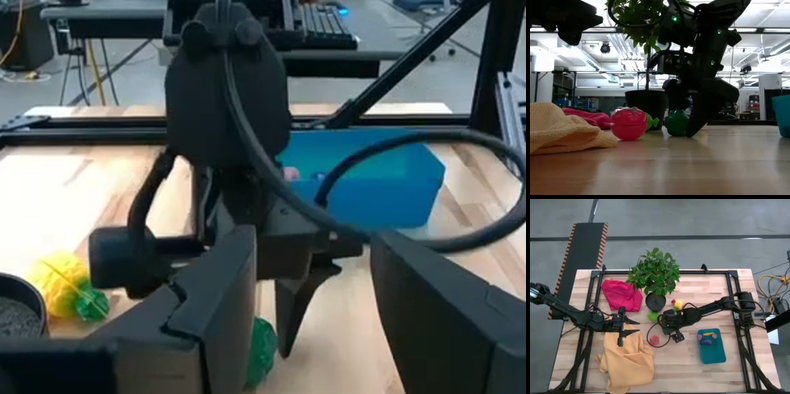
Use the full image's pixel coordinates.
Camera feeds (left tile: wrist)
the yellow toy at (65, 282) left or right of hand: Left.
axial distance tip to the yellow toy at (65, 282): 26 cm.
